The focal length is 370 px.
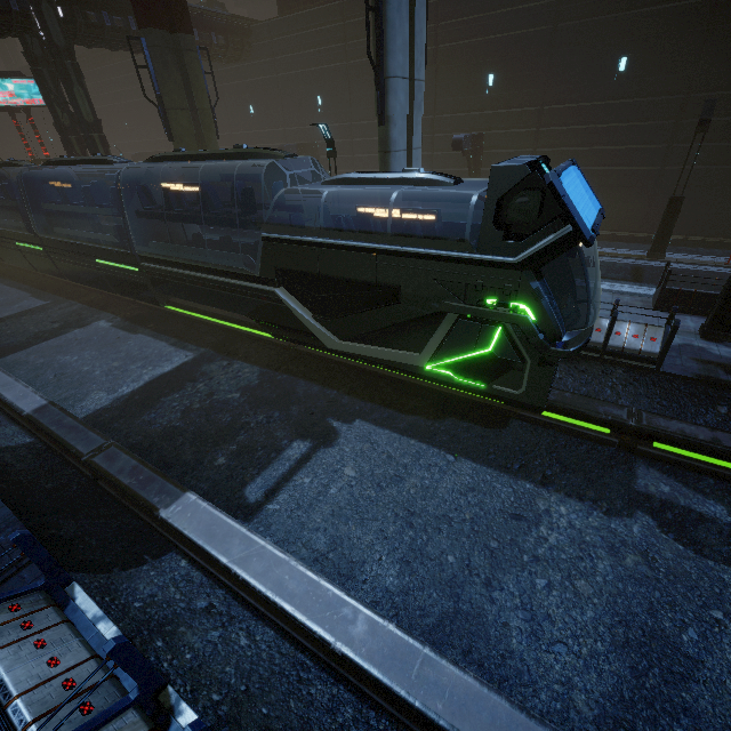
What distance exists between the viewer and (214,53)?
24.1 m

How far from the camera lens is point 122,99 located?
115 ft

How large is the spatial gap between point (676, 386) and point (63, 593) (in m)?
12.6

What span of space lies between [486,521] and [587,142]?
20639 millimetres

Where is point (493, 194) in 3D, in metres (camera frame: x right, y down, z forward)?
(2.26, -3.01, 6.44)

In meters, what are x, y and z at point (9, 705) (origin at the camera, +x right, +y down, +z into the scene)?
(-3.51, 3.36, 3.61)

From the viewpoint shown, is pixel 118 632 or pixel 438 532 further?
pixel 438 532

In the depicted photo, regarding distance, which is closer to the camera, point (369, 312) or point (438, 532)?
point (438, 532)

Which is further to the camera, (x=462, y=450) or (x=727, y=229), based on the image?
(x=727, y=229)

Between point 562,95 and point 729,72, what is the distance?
6.33 metres

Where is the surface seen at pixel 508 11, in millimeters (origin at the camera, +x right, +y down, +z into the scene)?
(7023, -17319, 17906)

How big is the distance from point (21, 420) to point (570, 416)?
47.8 ft

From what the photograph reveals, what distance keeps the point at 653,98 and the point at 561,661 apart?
22.7 meters

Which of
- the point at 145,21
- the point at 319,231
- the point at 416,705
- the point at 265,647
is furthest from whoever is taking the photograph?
the point at 145,21

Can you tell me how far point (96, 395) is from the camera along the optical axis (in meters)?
11.3

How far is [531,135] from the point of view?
19766 millimetres

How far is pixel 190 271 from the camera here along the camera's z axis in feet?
39.1

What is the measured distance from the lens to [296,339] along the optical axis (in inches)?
452

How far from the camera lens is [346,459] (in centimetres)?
852

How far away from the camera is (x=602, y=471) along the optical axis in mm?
7840

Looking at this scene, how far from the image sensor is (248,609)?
19.3ft

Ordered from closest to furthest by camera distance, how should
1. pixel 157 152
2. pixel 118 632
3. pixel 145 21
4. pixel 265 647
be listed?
pixel 118 632 < pixel 265 647 < pixel 145 21 < pixel 157 152

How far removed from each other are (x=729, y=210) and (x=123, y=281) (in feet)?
90.3
